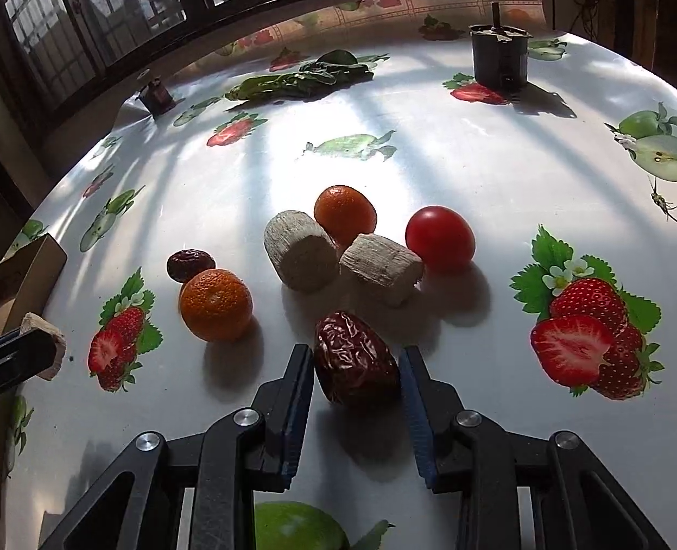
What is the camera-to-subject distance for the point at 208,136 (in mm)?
353

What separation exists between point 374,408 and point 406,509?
43 mm

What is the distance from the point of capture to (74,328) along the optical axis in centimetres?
20.5

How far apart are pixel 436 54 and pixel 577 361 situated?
42.4 centimetres

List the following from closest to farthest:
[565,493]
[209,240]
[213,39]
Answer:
[565,493], [209,240], [213,39]

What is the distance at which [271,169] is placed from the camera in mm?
254

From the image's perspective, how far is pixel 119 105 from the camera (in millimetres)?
1193

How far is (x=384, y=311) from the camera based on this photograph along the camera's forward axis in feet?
0.49

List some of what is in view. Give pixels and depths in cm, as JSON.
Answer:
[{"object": "tomato", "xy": [440, 238], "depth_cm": 13.6}]

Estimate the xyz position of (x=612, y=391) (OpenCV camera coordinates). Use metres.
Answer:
(0.109, 0.048, 0.094)

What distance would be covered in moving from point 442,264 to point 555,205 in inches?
3.61

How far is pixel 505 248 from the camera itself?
0.498 ft

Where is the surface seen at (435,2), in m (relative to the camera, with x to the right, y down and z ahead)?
(0.159, -0.460, 0.404)

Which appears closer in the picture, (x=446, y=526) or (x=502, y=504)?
(x=502, y=504)

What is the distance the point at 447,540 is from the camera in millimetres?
83

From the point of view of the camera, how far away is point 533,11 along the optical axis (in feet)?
1.18

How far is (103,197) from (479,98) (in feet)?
1.49

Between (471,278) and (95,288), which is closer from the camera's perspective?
(471,278)
